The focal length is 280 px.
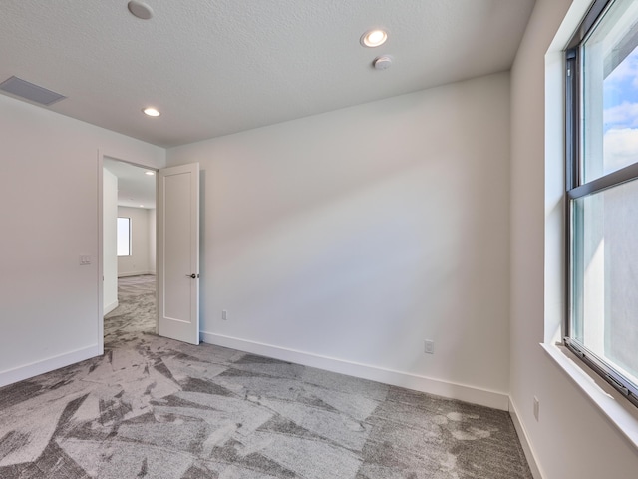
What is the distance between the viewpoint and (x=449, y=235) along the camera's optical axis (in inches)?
93.6

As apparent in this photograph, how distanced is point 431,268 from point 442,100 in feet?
4.76

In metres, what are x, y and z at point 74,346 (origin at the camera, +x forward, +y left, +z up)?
(3.09, 2.69, -1.18)

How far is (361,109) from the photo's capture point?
2.74 metres

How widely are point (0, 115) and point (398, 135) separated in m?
3.63

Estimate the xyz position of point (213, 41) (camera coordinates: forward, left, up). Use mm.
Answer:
(1860, 697, 1311)

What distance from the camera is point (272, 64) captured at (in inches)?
83.4

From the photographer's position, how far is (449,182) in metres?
2.38

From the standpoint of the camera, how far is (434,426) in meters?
2.00

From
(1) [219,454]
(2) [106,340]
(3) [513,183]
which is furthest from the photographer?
(2) [106,340]

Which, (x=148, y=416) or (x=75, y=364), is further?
(x=75, y=364)

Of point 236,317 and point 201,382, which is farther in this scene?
point 236,317

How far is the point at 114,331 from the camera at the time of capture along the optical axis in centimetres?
409

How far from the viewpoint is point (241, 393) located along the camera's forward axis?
2424 mm

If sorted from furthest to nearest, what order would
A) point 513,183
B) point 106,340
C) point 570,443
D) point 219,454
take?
point 106,340, point 513,183, point 219,454, point 570,443

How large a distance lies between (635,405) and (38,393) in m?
3.86

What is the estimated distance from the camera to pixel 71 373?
2.81 metres

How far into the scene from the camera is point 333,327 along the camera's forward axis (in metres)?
2.87

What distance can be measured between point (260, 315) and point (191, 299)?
3.36 feet

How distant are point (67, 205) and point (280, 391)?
9.78 feet

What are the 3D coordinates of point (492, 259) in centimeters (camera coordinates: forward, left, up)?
(224, -139, -16)

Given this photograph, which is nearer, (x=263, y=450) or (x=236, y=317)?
(x=263, y=450)

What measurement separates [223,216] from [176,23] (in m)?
2.15
